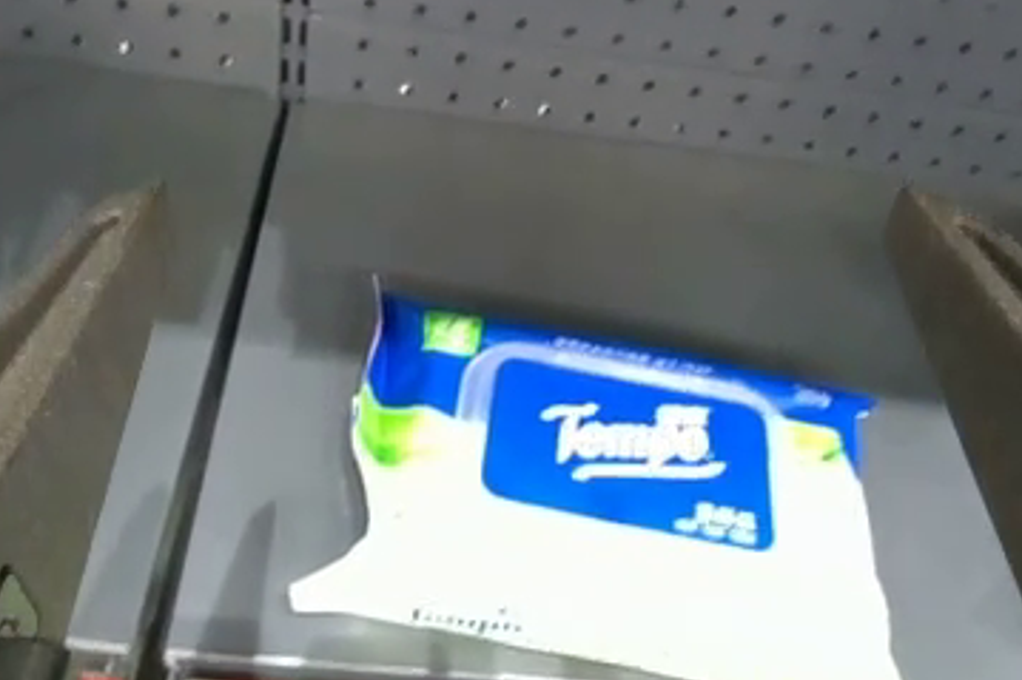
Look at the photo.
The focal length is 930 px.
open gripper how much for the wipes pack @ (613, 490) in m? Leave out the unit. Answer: 0.109
